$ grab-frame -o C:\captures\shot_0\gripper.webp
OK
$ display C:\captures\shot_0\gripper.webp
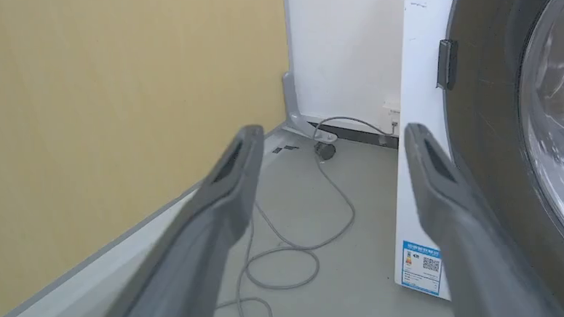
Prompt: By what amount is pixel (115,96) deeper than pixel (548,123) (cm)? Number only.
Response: 34.7

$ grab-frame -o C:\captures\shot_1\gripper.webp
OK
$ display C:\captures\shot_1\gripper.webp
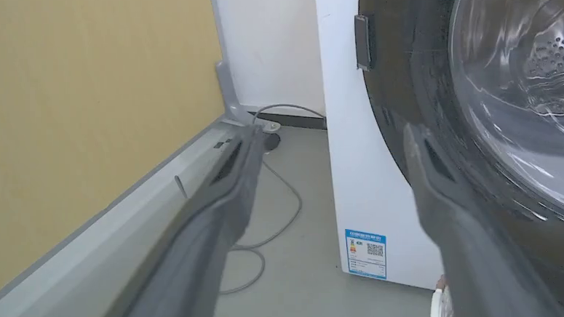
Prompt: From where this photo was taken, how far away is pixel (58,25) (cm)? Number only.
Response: 70.8

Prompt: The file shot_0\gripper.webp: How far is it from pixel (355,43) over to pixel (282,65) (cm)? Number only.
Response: 25.6

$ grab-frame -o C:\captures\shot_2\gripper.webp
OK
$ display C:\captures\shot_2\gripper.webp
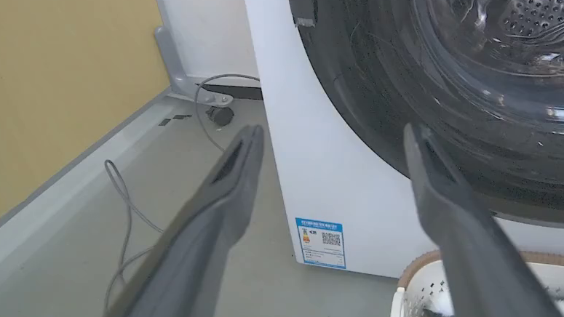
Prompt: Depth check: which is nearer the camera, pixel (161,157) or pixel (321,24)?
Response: pixel (321,24)

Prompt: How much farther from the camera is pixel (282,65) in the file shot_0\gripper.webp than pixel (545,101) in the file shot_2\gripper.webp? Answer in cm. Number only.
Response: 84.9

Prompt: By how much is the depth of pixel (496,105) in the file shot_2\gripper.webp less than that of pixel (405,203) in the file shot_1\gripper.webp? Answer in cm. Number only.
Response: 18.4

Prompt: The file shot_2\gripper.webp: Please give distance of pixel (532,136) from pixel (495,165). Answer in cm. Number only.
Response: 4.8

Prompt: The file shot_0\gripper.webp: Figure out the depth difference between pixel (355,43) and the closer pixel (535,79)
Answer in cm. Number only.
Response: 66.0

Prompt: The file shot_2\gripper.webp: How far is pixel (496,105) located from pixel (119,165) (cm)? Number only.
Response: 88.1

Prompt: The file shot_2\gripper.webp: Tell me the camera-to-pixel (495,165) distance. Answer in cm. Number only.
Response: 33.4

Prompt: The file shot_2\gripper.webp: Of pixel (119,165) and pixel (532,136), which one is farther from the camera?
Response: pixel (119,165)

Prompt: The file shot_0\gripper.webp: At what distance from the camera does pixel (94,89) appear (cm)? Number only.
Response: 71.6

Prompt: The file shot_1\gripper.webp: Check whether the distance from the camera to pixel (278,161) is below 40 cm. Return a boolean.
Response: False

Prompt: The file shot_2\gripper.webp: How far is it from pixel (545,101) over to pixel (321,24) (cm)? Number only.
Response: 24.3

